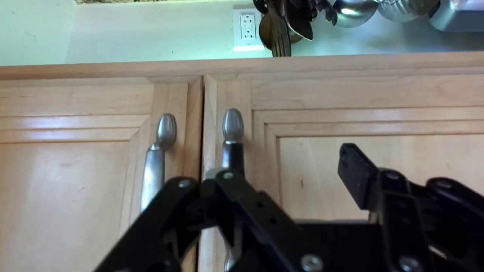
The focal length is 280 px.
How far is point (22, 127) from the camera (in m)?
0.232
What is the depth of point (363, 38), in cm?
62.6
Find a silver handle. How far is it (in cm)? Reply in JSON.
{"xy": [153, 176], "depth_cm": 18.3}
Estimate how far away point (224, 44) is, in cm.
63.8
